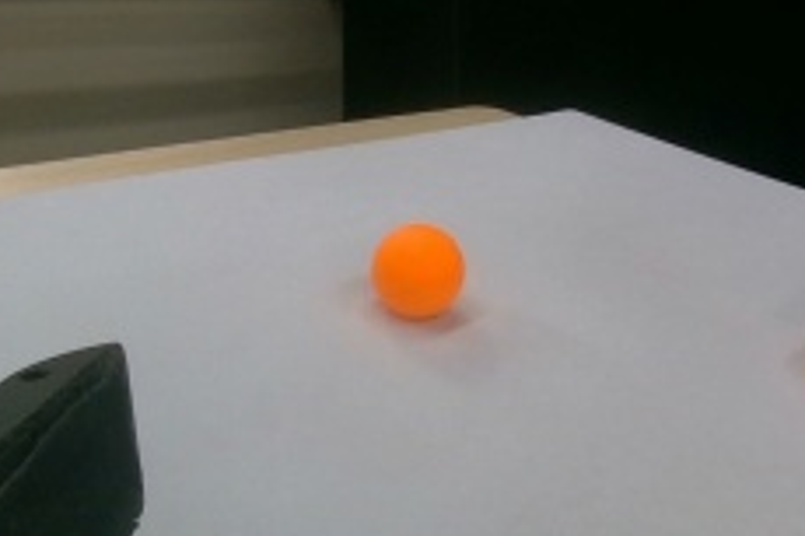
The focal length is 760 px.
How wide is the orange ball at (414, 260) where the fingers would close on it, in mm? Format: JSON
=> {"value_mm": 37}
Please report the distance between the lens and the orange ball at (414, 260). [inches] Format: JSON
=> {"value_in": 12.1}
